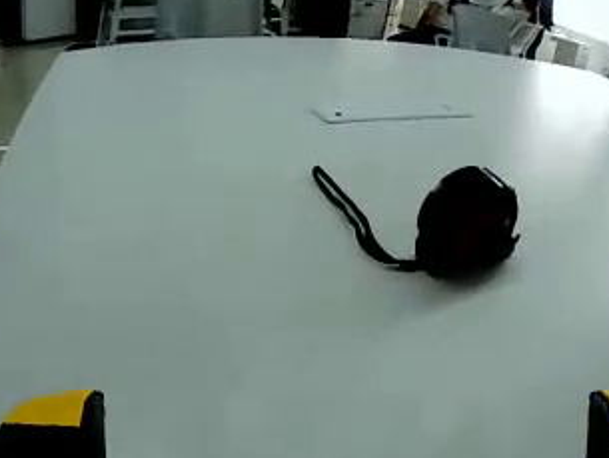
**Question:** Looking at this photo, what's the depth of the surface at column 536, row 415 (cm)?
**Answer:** The camera is 22.6 centimetres from the surface at column 536, row 415.

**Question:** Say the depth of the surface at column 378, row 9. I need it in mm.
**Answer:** Its depth is about 3290 millimetres.

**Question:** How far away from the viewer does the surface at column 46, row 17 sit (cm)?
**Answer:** 401.0 centimetres.

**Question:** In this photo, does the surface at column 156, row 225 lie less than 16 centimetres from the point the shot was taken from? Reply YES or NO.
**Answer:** NO

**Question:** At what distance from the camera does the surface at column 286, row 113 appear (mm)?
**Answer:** 609 millimetres, roughly.

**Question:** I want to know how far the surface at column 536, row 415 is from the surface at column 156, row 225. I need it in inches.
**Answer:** Estimated: 13.1 inches.

